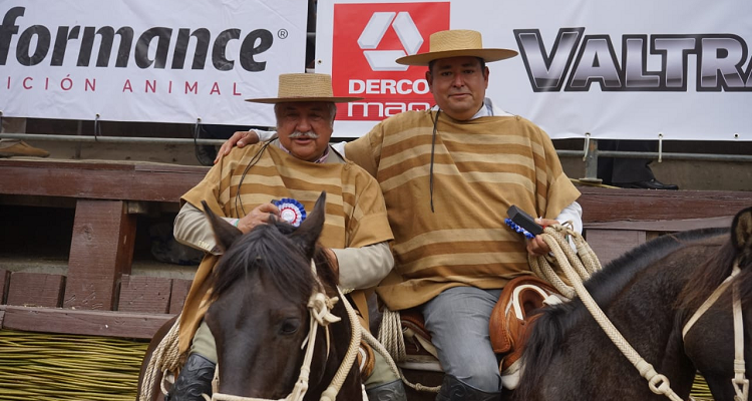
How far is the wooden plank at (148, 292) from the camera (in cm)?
498.8
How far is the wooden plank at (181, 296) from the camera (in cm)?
494.1
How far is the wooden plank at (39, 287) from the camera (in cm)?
507.8
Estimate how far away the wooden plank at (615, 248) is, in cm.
462.9
